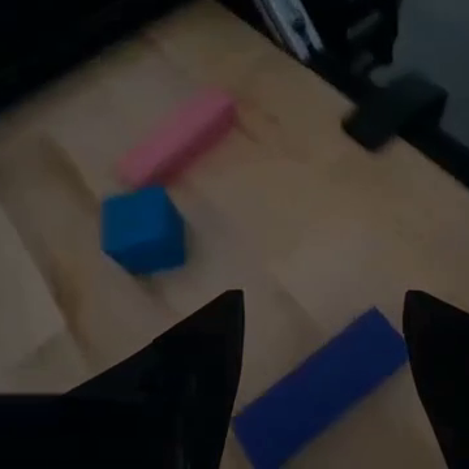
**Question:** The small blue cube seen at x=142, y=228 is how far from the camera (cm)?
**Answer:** 19.3 centimetres

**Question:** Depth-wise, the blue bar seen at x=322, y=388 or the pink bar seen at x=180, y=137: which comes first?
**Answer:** the blue bar

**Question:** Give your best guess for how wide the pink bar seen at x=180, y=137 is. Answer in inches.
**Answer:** 1.1 inches

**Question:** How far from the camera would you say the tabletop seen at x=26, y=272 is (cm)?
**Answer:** 22.5 centimetres

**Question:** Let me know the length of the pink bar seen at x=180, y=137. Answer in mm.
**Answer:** 78 millimetres

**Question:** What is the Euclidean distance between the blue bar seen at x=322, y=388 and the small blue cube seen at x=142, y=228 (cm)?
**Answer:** 10.6 centimetres

